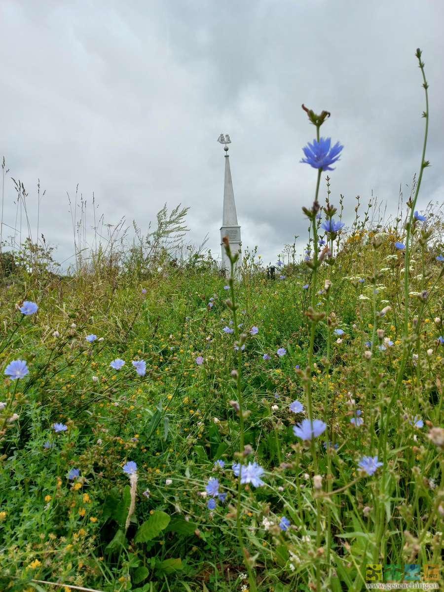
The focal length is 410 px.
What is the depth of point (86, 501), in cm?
43.9
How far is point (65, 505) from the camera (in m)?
0.430
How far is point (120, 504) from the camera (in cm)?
46.6
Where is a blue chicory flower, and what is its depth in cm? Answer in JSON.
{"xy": [321, 154], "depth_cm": 32.9}
